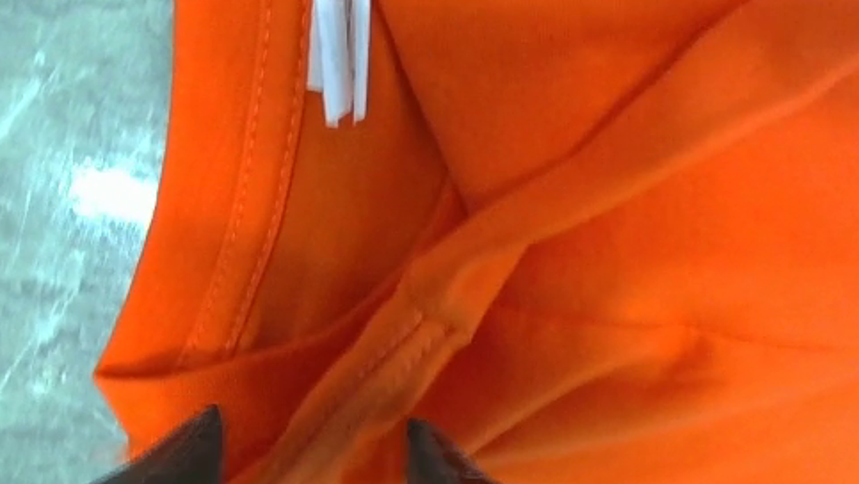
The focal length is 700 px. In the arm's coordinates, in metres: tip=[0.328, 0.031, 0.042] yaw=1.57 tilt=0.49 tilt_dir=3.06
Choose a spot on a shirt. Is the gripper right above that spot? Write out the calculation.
Shirt: at (628, 273)
Spot straight below the gripper: (313, 427)
Offset right in the picture ~ 0.066 m
Offset up in the picture ~ 0.033 m
Picture right, in the arm's axes = (cos(yaw), sin(yaw)) = (cos(1.57), sin(1.57)) = (0.001, 1.000)
Picture up, in the arm's axes = (-sin(yaw), cos(yaw)) = (-1.000, 0.001)
Move = offset right * picture right + offset up * picture up = 0.066 * (0.001, 1.000) + 0.033 * (-1.000, 0.001) = (-0.033, 0.066) m
Target = tip + move = (0.328, 0.031) + (-0.033, 0.066) = (0.295, 0.097) m
Length of the move = sqrt((-0.033)**2 + 0.066**2) = 0.074 m
Lined up (within 0.02 m)? 0.074 >= 0.02, so no
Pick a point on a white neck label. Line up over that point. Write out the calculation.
White neck label: at (340, 38)
Spot straight below the gripper: (313, 427)
Offset right in the picture ~ 0.006 m
Offset up in the picture ~ 0.077 m
Picture right, in the arm's axes = (cos(yaw), sin(yaw)) = (cos(1.57), sin(1.57)) = (0.001, 1.000)
Picture up, in the arm's axes = (-sin(yaw), cos(yaw)) = (-1.000, 0.001)
Move = offset right * picture right + offset up * picture up = 0.006 * (0.001, 1.000) + 0.077 * (-1.000, 0.001) = (-0.077, 0.006) m
Target = tip + move = (0.328, 0.031) + (-0.077, 0.006) = (0.251, 0.037) m
Length of the move = sqrt((-0.077)**2 + 0.006**2) = 0.077 m
Lined up before the move (within 0.02 m)? 0.077 >= 0.02, so no
